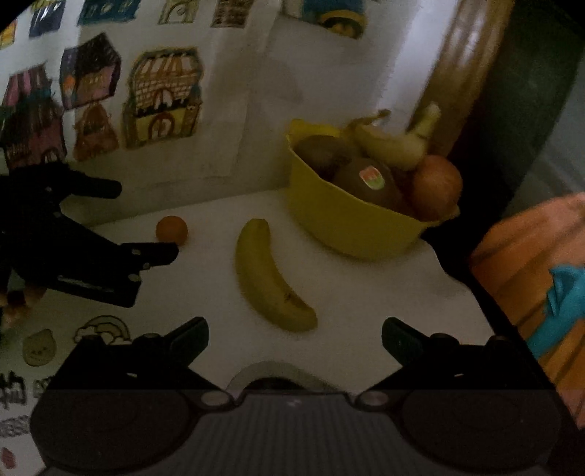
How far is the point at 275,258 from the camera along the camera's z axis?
28.2 centimetres

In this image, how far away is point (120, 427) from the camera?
3.8 cm

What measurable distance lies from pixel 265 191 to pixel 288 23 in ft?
0.739

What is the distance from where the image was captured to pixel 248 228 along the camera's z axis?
0.877ft

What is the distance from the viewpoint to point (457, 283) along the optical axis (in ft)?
1.100

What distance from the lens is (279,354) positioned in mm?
210

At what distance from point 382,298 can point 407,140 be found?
0.540 ft

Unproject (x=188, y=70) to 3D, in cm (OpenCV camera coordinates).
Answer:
(-10.0, -17.3, 19.8)

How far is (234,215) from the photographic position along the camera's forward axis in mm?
313

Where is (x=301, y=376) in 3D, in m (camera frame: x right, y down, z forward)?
(0.006, 0.092, 0.189)

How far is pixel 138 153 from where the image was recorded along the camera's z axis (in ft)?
0.736

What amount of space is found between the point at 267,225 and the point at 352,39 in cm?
26.6

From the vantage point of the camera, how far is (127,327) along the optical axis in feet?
0.606

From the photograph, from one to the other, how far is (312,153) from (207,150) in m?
0.118

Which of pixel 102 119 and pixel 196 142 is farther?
pixel 196 142

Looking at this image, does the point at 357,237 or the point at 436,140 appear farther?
the point at 436,140

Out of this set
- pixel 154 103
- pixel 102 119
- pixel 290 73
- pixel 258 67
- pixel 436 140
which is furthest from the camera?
pixel 436 140

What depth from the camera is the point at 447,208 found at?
0.760 feet

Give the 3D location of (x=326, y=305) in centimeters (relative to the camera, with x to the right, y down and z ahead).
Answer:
(3.1, 4.9, 25.7)

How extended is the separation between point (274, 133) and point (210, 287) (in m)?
0.202

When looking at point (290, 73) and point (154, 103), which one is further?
point (290, 73)

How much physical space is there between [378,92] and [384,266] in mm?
267

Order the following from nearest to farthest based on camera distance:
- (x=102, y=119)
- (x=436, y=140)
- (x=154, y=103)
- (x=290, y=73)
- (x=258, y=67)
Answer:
(x=102, y=119) → (x=154, y=103) → (x=258, y=67) → (x=290, y=73) → (x=436, y=140)
